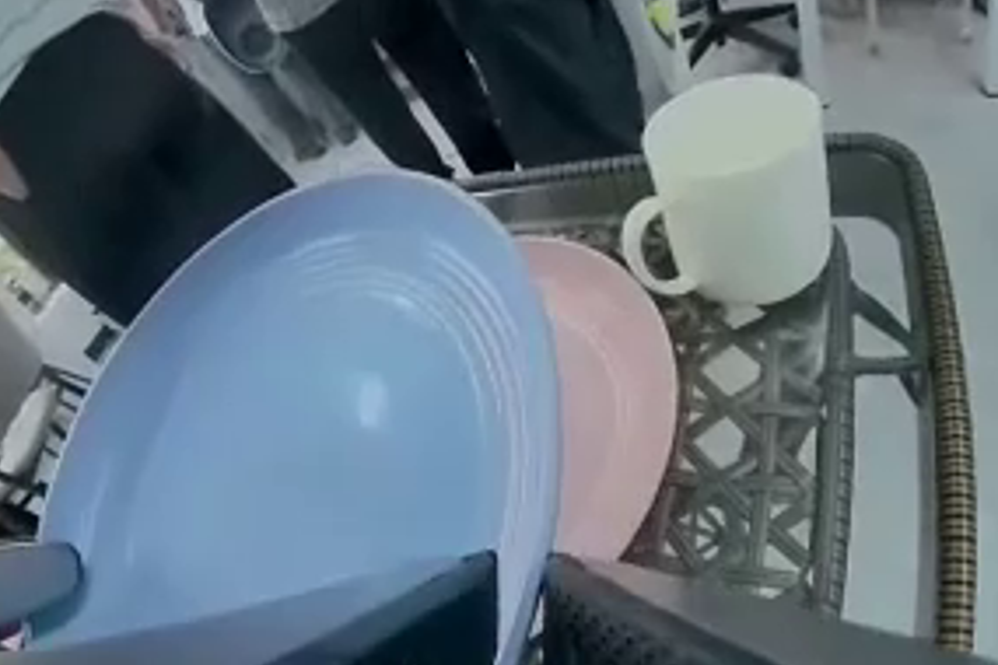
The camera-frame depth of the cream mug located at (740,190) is 8.3 inches.
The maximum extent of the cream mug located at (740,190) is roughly 4.5 inches.
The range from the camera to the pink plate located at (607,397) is 9.9 inches.
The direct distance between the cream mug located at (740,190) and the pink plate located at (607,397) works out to 4.4 inches.
